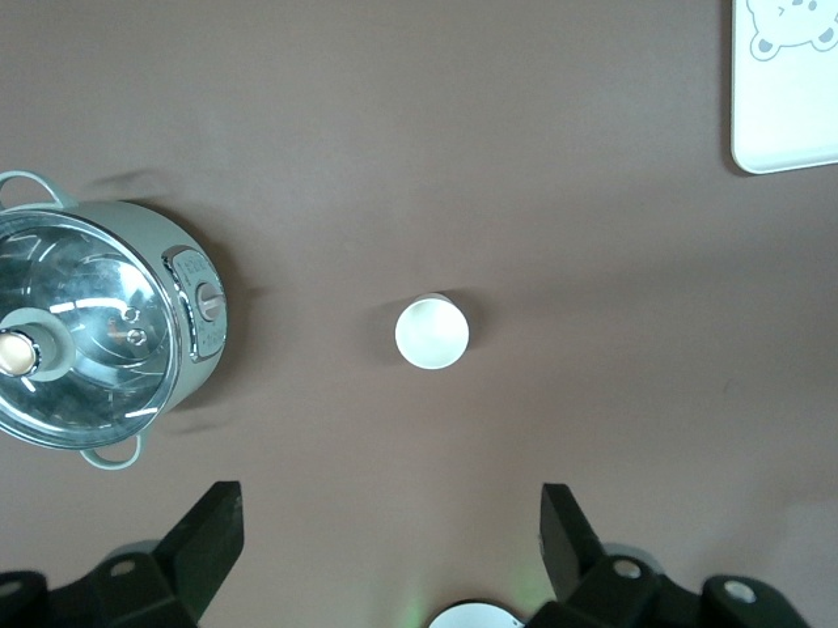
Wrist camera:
Question: Let's figure out how wide the cup @ (432, 330) is. Report lengths in mm. Number only.
Answer: 75

